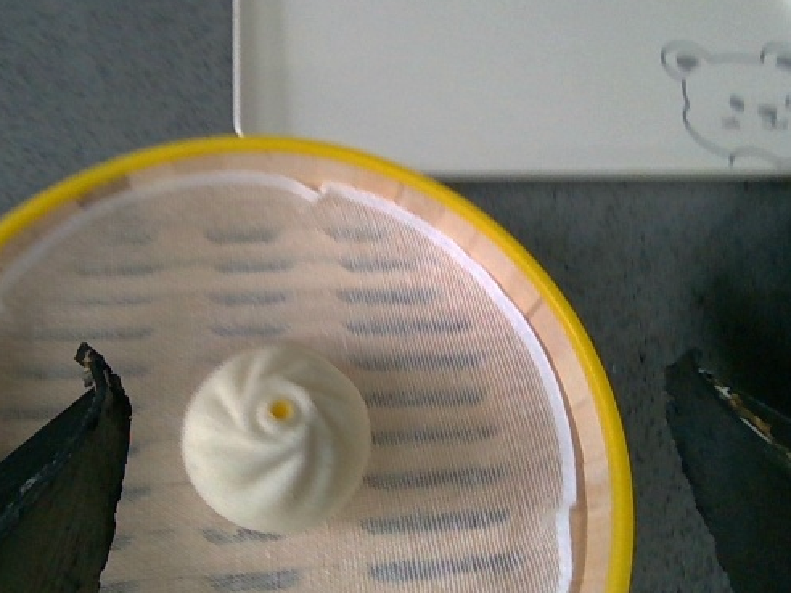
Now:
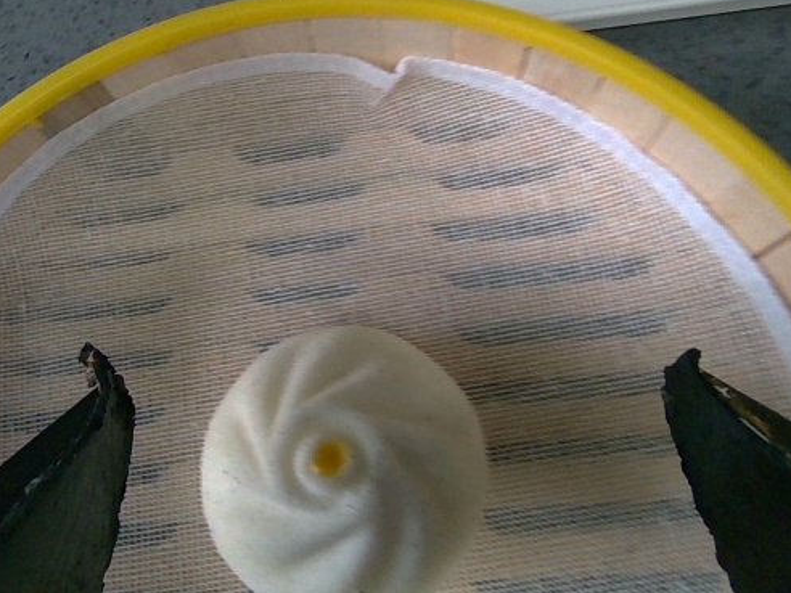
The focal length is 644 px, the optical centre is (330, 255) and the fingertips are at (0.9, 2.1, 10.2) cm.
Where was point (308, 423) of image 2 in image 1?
[266, 390]
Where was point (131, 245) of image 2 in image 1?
[124, 290]
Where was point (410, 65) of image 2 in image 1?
[329, 188]
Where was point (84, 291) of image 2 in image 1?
[86, 320]
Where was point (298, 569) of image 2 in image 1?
[254, 483]
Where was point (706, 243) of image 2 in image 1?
[500, 310]
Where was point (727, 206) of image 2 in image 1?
[510, 286]
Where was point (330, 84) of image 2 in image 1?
[274, 195]
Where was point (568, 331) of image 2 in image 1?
[421, 363]
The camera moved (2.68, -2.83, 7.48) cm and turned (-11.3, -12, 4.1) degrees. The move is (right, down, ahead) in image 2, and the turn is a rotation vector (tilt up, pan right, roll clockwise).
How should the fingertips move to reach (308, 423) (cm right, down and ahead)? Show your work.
Match in image 1: (266, 390)
Lens distortion: small
Corrected for the turn = (266, 390) rotated by (11.3, 12, -4.1) degrees = (407, 260)
Disparity in y = 260 - 423 = -163 px
Pixels from centre = 260 - 255 = 5 px
Depth = (focal length * move down - pixels from centre * move ahead) / disparity = (644 * (-2.83) - 5 * 7.48) / (-163) = (-1822.52 - 37.4) / (-163) = -1859.92 / (-163) = 11.4 cm
Right of the camera = (x - centre x) * depth / focal length = (308 - 330) * 11.4 / 644 = -0.4 cm
Down from the camera = (y - centre y) * depth / focal length = (423 - 255) * 11.4 / 644 = 3.0 cm
Offset = (right, down, depth) - fingertips = (-0.4, 3.0, 11.4) - (0.9, 2.1, 10.2) = (-1.3, 0.9, 1.2) cm
Is that point where the fingertips would close? maybe
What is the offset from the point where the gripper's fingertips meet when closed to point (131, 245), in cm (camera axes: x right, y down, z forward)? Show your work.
Match in image 1: (124, 290)
Lens distortion: small
Corrected for the turn = (124, 290) rotated by (11.3, 12, -4.1) degrees = (263, 173)
Disparity in x = 263 - 131 = 132 px
Pixels from centre = 263 - 330 = -67 px
Depth = (focal length * move right - pixels from centre * move ahead) / disparity = (644 * 2.68 - (-67) * 7.48) / 132 = (1725.92 - (-501.16)) / 132 = 2227.08 / 132 = 16.9 cm
Right of the camera = (x - centre x) * depth / focal length = (131 - 330) * 16.9 / 644 = -5.2 cm
Down from the camera = (y - centre y) * depth / focal length = (245 - 255) * 16.9 / 644 = -0.3 cm
Offset = (right, down, depth) - fingertips = (-5.2, -0.3, 16.9) - (0.9, 2.1, 10.2) = (-6.1, -2.4, 6.7) cm
Is that point where the fingertips would close? no
